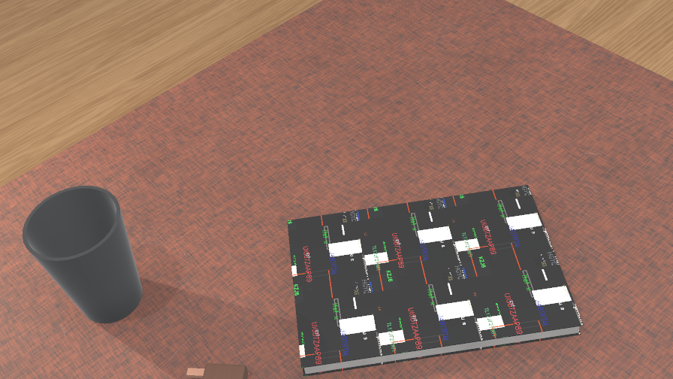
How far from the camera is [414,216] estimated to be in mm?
685

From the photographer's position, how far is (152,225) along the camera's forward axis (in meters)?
0.726

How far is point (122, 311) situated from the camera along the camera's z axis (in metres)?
0.649

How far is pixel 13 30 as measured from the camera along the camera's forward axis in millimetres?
2118

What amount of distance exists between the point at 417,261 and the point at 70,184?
0.367 metres

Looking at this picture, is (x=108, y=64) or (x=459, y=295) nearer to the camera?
(x=459, y=295)

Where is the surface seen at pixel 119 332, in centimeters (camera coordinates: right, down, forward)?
(-18.4, 12.1, 64.7)

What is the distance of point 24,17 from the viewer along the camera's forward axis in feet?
7.075

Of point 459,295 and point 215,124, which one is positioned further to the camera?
point 215,124

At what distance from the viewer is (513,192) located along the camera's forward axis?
0.694 meters

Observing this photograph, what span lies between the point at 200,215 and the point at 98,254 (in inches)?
6.21

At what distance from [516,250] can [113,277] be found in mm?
334

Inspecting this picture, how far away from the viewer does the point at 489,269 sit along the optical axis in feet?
2.097

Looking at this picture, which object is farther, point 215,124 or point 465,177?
point 215,124

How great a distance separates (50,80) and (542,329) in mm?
1667

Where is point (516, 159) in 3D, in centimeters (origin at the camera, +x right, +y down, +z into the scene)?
(17.5, -2.9, 74.1)

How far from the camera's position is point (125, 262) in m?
0.620
